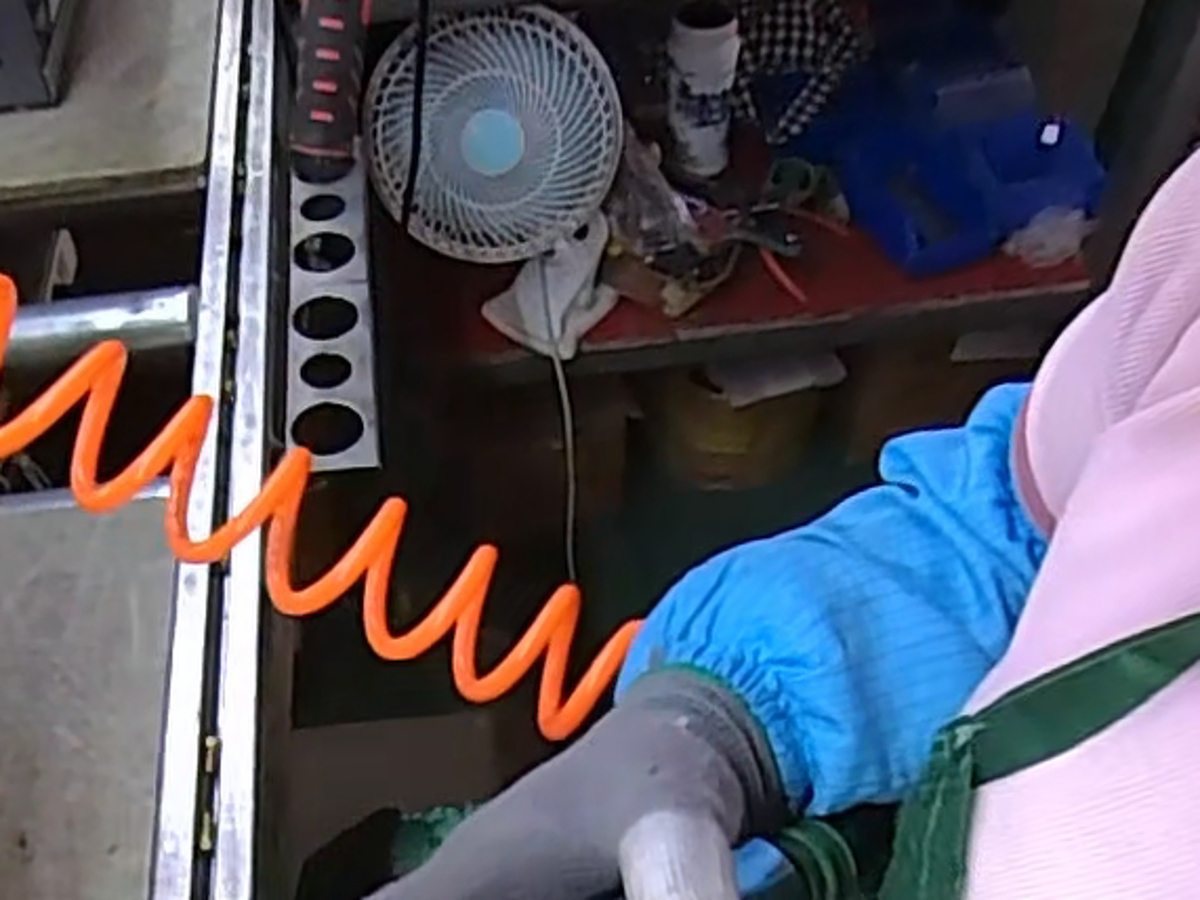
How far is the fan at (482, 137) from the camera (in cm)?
104.7
